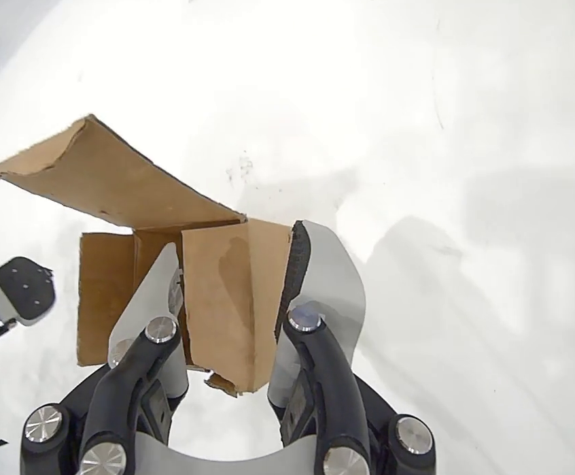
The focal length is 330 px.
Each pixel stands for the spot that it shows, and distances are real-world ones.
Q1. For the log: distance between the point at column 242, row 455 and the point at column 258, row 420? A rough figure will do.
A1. 3 cm.

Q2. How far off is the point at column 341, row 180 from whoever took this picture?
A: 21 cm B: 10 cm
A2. A

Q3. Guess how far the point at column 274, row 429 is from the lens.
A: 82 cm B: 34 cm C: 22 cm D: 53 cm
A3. C

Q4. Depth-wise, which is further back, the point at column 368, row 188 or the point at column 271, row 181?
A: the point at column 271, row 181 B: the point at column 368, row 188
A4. A

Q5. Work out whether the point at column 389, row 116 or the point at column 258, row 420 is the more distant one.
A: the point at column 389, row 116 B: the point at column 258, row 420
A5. B

